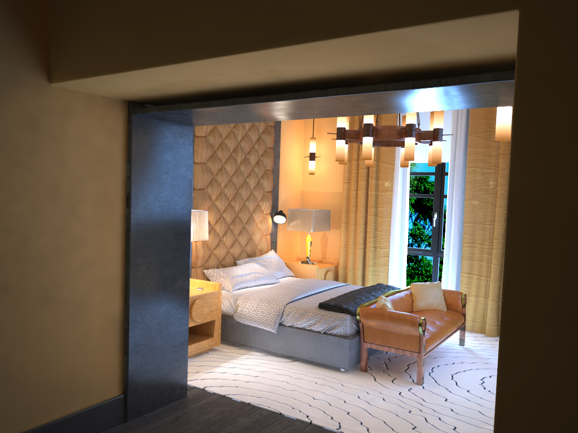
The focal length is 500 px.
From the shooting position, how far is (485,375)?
4.62 m

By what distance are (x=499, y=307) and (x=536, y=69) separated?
502 centimetres

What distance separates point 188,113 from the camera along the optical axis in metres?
3.19

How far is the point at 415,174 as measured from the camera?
6891mm

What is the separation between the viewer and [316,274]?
22.0 feet

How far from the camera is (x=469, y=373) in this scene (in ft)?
15.3

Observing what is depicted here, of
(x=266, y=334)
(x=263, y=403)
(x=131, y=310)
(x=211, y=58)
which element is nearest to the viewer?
(x=211, y=58)

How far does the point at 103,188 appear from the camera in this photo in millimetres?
3227

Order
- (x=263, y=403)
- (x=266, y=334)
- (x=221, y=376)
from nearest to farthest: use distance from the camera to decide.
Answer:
(x=263, y=403)
(x=221, y=376)
(x=266, y=334)

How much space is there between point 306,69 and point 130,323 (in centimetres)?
212

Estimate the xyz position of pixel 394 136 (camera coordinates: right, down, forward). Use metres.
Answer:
(0.95, -0.82, 4.54)

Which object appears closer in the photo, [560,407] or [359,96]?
[560,407]

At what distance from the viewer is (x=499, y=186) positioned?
19.3 ft

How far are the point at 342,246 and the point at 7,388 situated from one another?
488 centimetres

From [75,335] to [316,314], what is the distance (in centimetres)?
225

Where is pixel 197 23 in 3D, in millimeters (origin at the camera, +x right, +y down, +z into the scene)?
(-414, -918, 2261)

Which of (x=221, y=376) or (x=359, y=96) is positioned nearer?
(x=359, y=96)

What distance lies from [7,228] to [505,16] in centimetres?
259

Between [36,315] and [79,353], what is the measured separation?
406 millimetres

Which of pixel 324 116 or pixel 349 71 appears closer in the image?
pixel 349 71

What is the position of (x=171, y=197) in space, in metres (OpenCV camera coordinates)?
(-0.86, -0.22, 3.68)

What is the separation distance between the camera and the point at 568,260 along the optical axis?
1.49 metres

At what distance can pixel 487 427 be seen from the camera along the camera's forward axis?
140 inches
